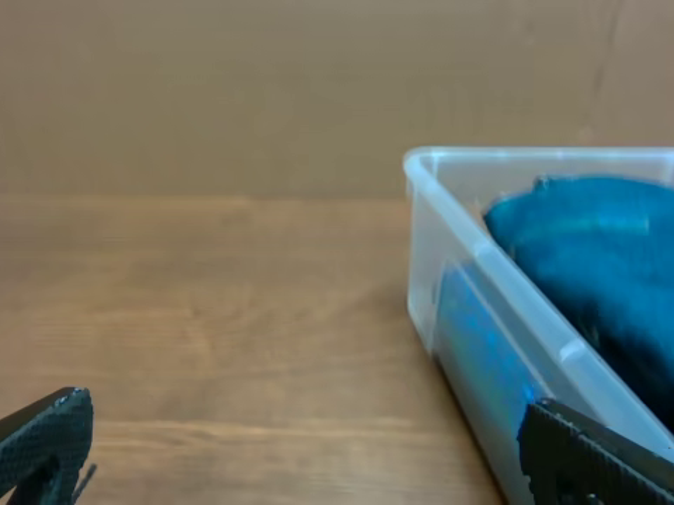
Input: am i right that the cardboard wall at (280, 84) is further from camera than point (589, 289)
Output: Yep.
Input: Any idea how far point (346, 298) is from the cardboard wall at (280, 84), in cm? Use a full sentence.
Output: The real-world distance between point (346, 298) and the cardboard wall at (280, 84) is approximately 29.0 cm.
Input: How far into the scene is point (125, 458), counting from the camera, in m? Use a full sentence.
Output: Point (125, 458) lies at roughly 0.266 m from the camera.
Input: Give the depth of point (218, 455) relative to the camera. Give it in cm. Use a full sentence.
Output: Measured from the camera, point (218, 455) is 27.3 cm away.
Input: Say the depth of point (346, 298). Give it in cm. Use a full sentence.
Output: The estimated depth of point (346, 298) from the camera is 42.4 cm.
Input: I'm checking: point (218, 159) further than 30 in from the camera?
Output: Nope.
